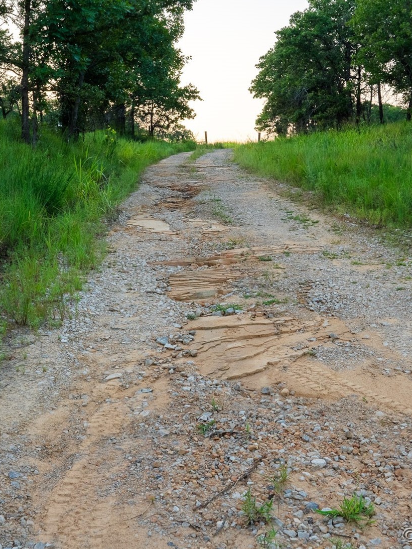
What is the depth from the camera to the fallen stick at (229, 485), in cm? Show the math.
Opposite edges: (196, 509), (261, 460)
Physical span parallel to the image plane: about 35.8 cm
Span in pixels = sqrt((261 - 196)^2 + (509 - 460)^2) = 81 px
Focal length: about 460 px
Depth = focal length * physical span / span in pixels = 460 * 35.8 / 81 = 203.3 cm
